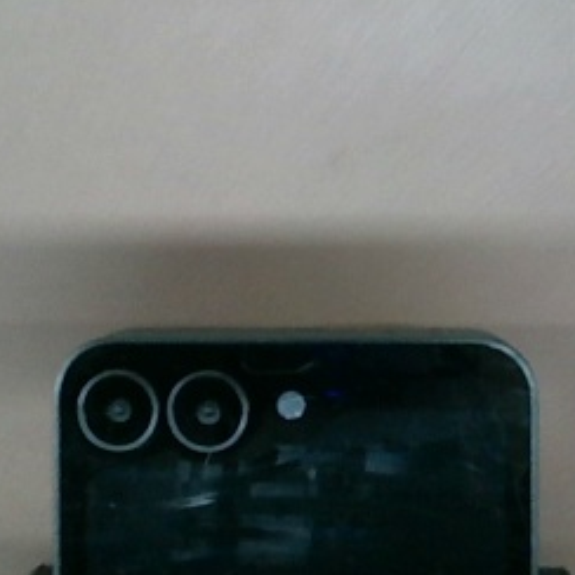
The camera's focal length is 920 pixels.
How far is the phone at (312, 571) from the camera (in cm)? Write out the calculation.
Actual span ≈ 7.2 cm
Edge pixels: (57, 571), (536, 571)
Span in pixels = 536 - 57 = 479 px
Depth = focal length · actual span / span in pixels = 920 · 7.2 / 479 = 13.8 cm
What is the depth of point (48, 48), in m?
0.17
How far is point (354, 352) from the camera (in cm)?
13.5
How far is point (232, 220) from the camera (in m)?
0.18
